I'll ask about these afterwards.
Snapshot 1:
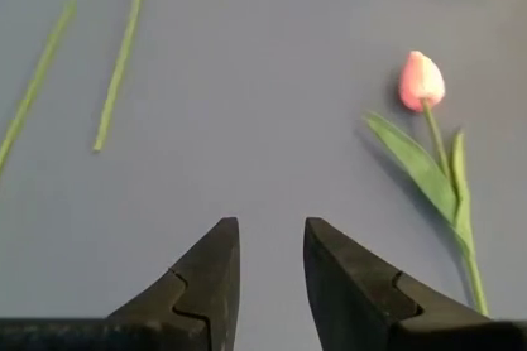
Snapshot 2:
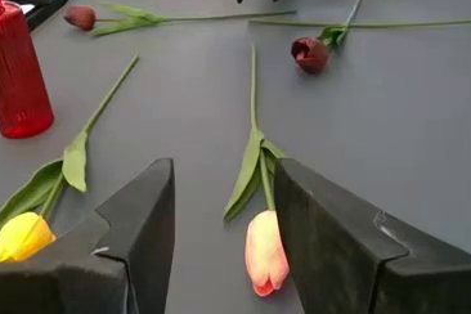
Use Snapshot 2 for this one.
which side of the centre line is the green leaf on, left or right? left
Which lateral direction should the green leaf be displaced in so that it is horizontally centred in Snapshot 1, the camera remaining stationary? left
